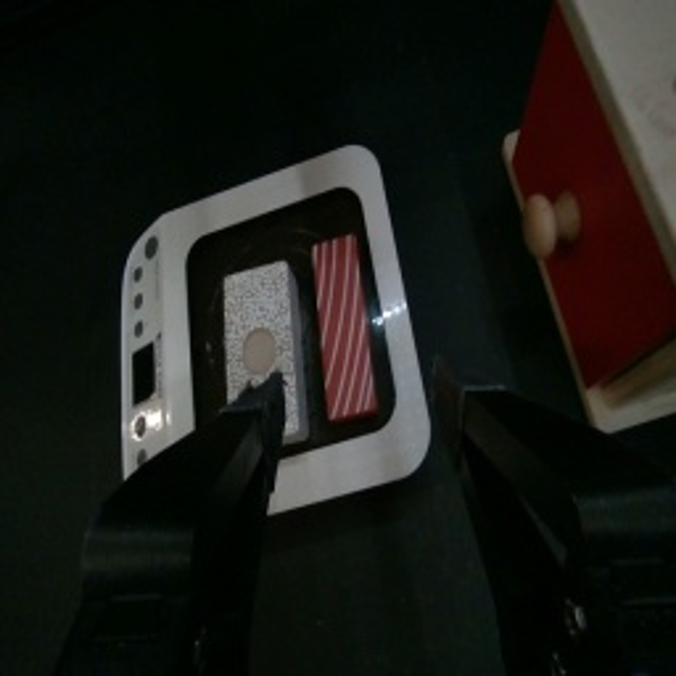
**Question:** Estimate the camera's range to the spot at pixel <186, 67>.
**Answer:** about 0.339 meters

**Question:** Between the spot at pixel <286, 458> and the spot at pixel <368, 431>, how far is it?
**Answer:** about 0.046 meters

**Question:** Please determine how far apart the spot at pixel <186, 67> and the spot at pixel <19, 128> are.
**Answer:** about 0.160 meters

**Question:** Depth reading at the spot at pixel <368, 431>?
**Answer:** about 0.224 meters

**Question:** which is deeper the spot at pixel <19, 128> or the spot at pixel <25, 632>
**Answer:** the spot at pixel <19, 128>

**Question:** From this vantage point, how far off is the spot at pixel <286, 458>?
**Answer:** about 0.227 meters

